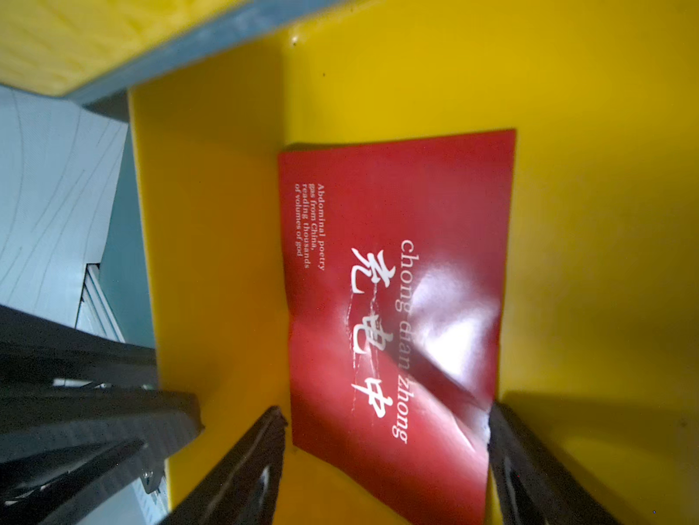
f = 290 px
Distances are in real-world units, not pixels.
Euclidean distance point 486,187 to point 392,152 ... 0.03 m.
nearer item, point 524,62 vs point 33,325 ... Point 524,62.
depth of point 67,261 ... 0.56 m.
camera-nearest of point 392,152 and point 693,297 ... Point 693,297.
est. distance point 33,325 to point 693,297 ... 0.18 m.
